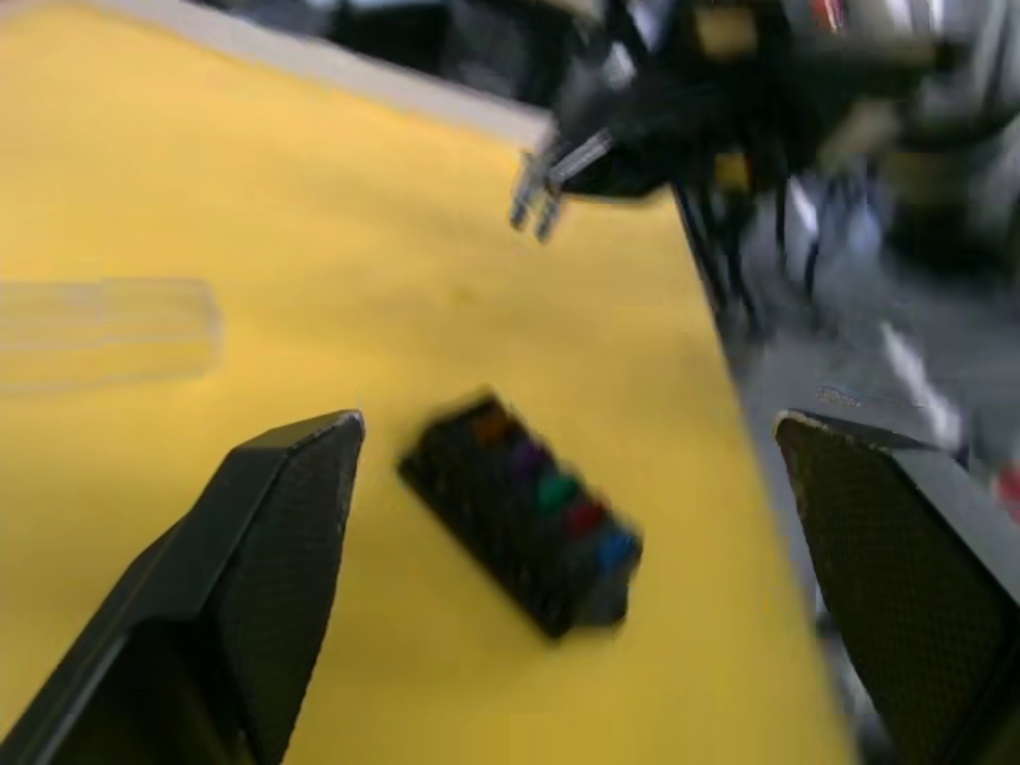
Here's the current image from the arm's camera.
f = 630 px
* **true width of the fuse box:** 5.0 centimeters
* **the fuse box z distance from camera:** 23.0 centimeters
* **the fuse box measured length:** 10.6 centimeters
